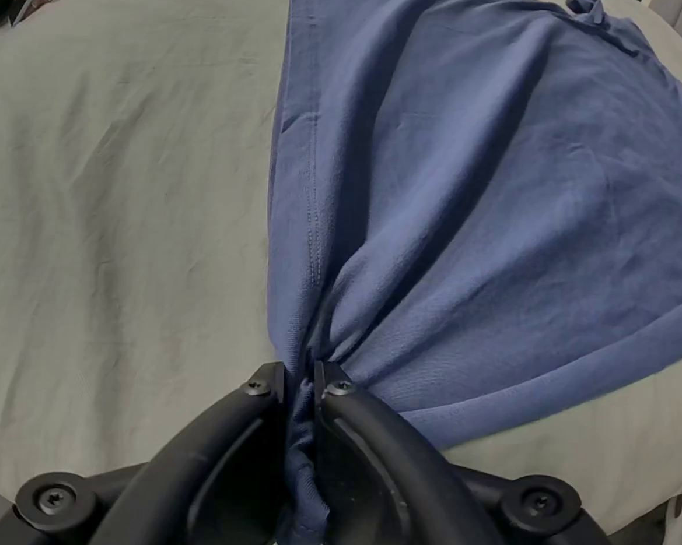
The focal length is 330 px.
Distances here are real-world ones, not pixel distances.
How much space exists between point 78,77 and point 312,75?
21.1 cm

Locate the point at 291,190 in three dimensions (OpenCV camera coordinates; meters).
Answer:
(-0.024, -0.040, 0.156)

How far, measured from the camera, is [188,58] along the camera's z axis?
20.1cm

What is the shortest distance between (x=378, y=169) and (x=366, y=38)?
118 millimetres

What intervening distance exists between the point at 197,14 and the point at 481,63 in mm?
265

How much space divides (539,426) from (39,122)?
392 millimetres

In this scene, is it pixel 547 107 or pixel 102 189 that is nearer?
pixel 102 189

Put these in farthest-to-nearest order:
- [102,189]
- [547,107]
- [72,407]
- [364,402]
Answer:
[547,107]
[102,189]
[72,407]
[364,402]

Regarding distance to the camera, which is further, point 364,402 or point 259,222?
point 259,222

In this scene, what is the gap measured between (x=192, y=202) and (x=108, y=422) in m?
0.12

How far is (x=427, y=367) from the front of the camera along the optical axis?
144 millimetres

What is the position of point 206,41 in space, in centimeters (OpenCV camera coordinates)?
(-10.8, -18.9, 21.1)

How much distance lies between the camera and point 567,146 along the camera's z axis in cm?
19.5

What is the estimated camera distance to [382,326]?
5.67 inches

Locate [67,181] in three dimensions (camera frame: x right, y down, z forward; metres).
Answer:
(-0.168, -0.051, 0.152)

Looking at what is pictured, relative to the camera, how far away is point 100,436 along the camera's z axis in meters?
0.11

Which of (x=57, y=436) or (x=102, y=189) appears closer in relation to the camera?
(x=57, y=436)

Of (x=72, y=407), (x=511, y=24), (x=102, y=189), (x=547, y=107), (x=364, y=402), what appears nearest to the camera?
(x=364, y=402)

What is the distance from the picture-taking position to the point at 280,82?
0.19 meters

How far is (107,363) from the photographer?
12.4cm

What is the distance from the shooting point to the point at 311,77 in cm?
19.2

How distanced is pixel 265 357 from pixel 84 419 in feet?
0.30

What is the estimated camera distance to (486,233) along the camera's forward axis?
0.17m
